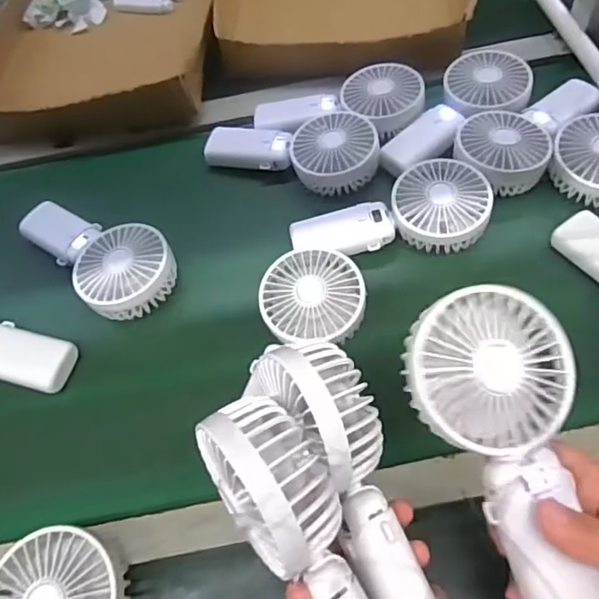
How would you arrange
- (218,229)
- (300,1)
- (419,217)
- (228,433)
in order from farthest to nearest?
(300,1)
(218,229)
(419,217)
(228,433)

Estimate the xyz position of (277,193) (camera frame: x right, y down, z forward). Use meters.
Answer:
(-0.023, -0.113, 0.591)

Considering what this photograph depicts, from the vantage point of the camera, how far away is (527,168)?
515 mm

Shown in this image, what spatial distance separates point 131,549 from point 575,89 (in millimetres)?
580

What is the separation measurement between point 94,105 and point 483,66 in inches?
16.16

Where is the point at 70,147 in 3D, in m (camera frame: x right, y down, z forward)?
(-0.260, -0.175, 0.637)

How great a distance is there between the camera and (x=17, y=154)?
661mm

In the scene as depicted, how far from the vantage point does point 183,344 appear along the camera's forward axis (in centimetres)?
53.1

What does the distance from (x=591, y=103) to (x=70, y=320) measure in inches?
21.41

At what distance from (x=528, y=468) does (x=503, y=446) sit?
0.022 m

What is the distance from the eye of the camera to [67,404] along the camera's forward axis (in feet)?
1.649

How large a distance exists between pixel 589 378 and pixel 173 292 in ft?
1.182

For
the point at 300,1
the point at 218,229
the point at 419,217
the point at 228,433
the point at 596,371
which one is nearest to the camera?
the point at 228,433

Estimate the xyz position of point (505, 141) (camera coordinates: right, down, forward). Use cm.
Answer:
(19.4, -15.1, 52.7)

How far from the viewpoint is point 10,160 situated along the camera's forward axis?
65.4 cm

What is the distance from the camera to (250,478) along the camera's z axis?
0.915ft

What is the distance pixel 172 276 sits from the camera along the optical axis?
1.722ft

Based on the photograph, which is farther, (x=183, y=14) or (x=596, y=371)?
(x=183, y=14)

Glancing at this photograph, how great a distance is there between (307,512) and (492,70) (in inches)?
19.11

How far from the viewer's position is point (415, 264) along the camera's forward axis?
0.519 m

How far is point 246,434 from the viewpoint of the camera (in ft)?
0.952

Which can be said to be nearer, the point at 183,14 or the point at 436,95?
the point at 436,95

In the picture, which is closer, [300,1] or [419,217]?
[419,217]
